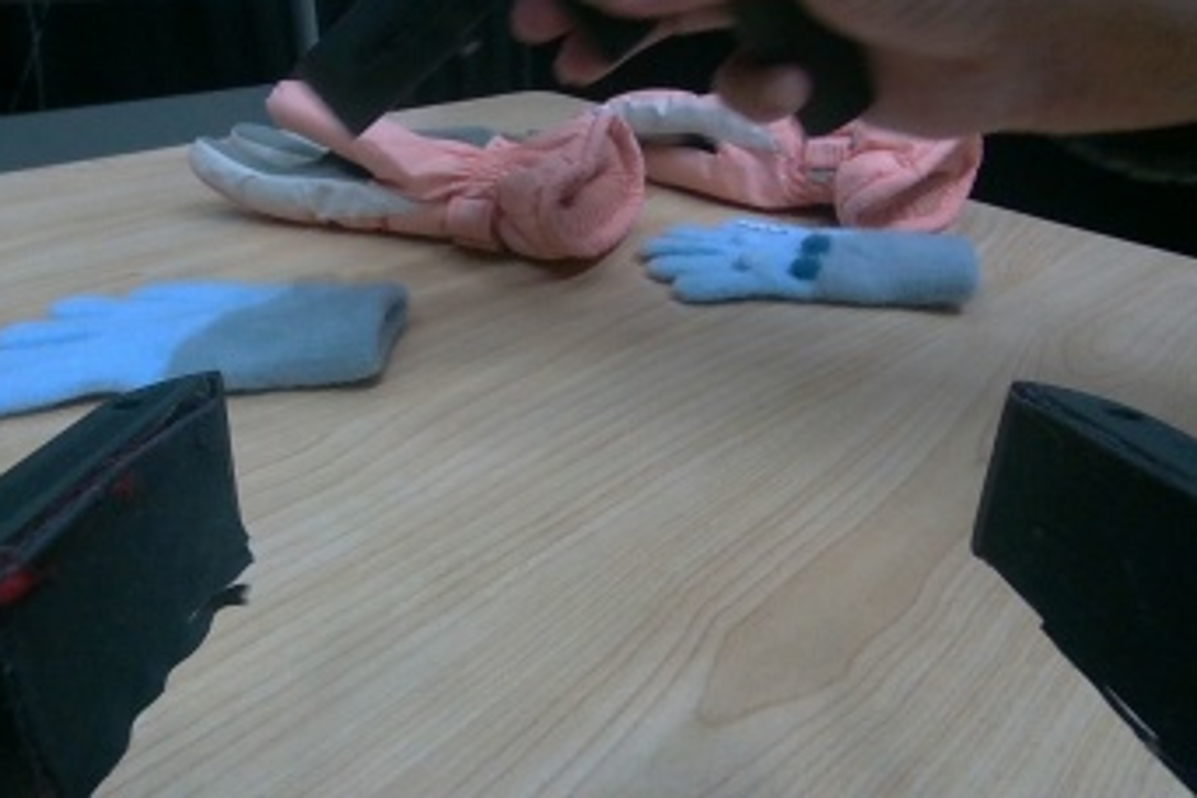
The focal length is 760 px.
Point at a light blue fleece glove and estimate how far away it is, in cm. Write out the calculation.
Pixel: (743, 260)
Opposite edges: (645, 260), (974, 267)
Size in the image = √((974 - 645)² + (267 - 260)²) = 329 px
Real size ≈ 12.9 cm
Distance = focal length · real size / size in the image = 760 · 12.9 / 329 = 29.8 cm
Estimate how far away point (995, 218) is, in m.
0.398
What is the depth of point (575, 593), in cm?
17.3
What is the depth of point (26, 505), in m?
0.063
